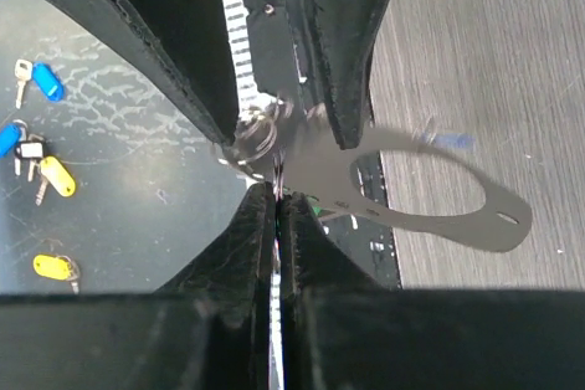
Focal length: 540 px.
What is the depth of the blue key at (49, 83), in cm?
58.9
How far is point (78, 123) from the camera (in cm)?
56.8
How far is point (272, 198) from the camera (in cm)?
12.9
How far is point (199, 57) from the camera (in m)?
0.134
